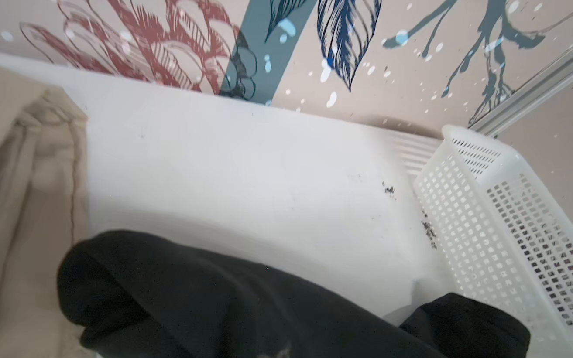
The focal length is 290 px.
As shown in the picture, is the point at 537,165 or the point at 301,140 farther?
the point at 537,165

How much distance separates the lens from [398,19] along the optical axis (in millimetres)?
451

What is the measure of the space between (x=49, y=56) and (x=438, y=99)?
656 millimetres

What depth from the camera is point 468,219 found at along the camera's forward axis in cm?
45.1

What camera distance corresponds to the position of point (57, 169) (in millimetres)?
243

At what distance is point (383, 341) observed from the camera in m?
0.230

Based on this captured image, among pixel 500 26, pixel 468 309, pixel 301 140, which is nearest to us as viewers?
pixel 468 309

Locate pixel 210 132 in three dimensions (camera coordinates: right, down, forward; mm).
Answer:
(-97, -53, 369)

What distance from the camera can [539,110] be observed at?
2.234 ft

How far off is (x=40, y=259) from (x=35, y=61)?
0.697 ft

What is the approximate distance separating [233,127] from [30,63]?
22.2 cm

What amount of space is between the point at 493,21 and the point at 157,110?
21.31 inches

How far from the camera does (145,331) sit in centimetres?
15.9

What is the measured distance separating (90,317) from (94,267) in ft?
0.090

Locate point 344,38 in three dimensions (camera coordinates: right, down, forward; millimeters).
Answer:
(81, -188, 445)

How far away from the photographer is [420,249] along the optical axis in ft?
1.520

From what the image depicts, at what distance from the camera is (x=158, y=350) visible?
0.514 feet

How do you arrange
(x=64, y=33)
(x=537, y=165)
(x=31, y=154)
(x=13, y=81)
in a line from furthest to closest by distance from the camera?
(x=537, y=165), (x=64, y=33), (x=31, y=154), (x=13, y=81)

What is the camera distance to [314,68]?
46.5 cm

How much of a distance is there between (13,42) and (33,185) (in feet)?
0.552

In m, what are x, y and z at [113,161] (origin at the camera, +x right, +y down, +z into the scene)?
(-0.171, -0.016, 0.283)

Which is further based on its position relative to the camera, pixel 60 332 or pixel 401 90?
pixel 401 90

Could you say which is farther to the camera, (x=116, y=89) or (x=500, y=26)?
(x=500, y=26)
